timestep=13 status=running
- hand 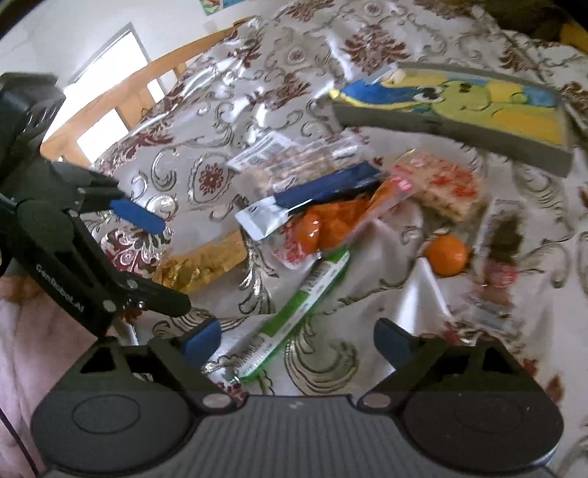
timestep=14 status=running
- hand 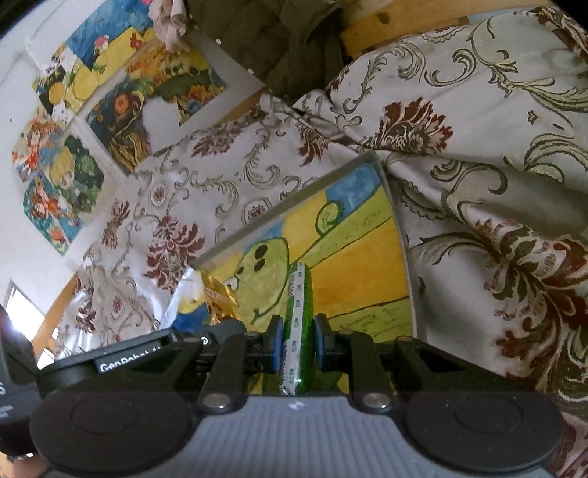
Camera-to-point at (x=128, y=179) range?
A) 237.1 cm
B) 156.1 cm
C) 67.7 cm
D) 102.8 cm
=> C)
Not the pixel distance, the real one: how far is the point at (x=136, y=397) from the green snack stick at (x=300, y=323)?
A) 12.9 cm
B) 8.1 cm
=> B)
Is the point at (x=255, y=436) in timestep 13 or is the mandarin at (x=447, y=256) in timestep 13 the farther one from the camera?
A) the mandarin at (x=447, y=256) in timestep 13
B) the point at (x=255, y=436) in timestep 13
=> A)
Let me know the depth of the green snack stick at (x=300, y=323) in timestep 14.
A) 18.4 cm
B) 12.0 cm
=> B)
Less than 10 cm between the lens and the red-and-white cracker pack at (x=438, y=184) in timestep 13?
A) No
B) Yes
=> A)
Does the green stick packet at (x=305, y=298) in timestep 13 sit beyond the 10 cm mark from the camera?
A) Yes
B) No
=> A)
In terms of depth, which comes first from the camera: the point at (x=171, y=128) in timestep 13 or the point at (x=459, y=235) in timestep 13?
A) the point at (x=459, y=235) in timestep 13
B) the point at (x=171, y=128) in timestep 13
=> A)
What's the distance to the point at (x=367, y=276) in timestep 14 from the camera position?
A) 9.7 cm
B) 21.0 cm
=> B)
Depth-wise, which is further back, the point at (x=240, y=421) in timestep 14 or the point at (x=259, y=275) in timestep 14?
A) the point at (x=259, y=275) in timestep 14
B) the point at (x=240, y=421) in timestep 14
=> A)
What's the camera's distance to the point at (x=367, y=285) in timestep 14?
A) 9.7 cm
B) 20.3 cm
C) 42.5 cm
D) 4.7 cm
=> B)
